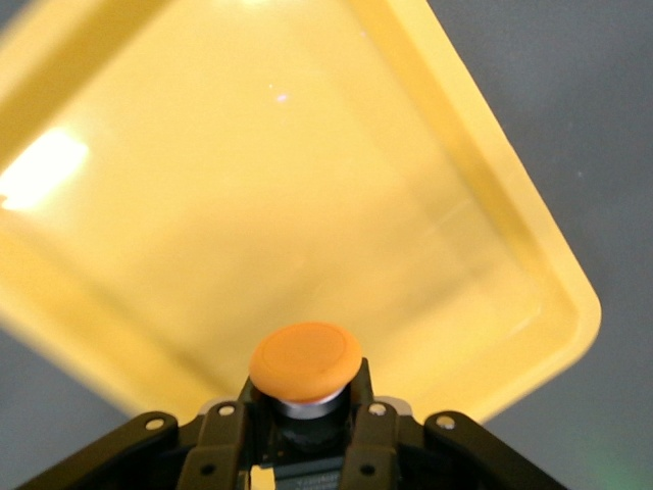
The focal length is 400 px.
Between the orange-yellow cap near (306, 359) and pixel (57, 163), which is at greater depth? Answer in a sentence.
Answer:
Measured from the camera, the farther of the orange-yellow cap near (306, 359) and pixel (57, 163) is pixel (57, 163).
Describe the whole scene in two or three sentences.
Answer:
A shiny yellow tray with rounded corners lies tilted on a plain grey surface, and it looks empty. At the bottom edge, a black gripper points into view with a round orange piece between its arms. Bright light reflects off the left side of the tray.
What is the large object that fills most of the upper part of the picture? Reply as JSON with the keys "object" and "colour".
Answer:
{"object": "tray", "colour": "yellow"}
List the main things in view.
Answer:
Tray, gripper, round cap, grey surface
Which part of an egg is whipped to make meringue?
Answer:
The egg white
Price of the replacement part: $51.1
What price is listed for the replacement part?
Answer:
$51.1
